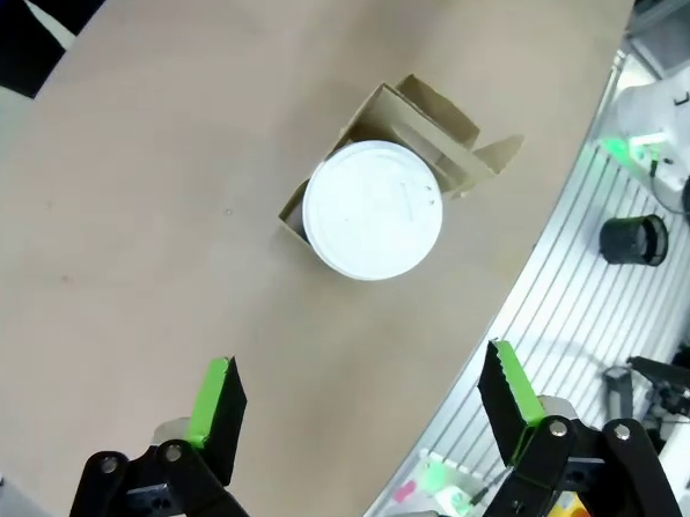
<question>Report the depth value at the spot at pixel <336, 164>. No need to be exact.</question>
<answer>Approx. 26 cm.</answer>
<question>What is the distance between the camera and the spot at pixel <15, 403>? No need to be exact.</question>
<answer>Approx. 39 cm.</answer>
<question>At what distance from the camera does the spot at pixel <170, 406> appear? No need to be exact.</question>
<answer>Approx. 42 cm.</answer>
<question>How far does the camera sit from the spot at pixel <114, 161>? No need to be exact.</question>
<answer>Approx. 41 cm.</answer>
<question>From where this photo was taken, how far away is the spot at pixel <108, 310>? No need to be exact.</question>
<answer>Approx. 41 cm.</answer>
